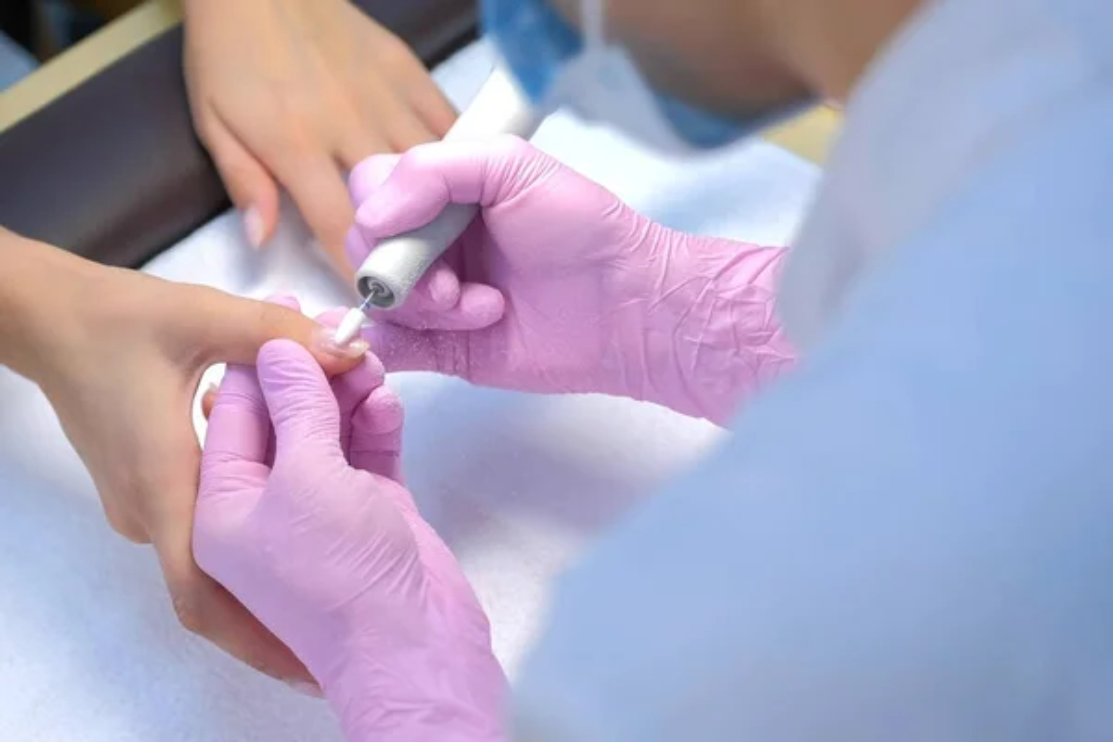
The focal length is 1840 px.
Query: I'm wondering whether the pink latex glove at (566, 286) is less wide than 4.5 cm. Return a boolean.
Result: false
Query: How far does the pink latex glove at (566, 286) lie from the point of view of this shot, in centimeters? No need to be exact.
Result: Around 66 cm.
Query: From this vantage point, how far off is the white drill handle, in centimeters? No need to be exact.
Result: 64 cm.
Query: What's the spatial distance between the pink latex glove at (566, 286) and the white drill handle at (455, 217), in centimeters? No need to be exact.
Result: It comes to 5 cm.
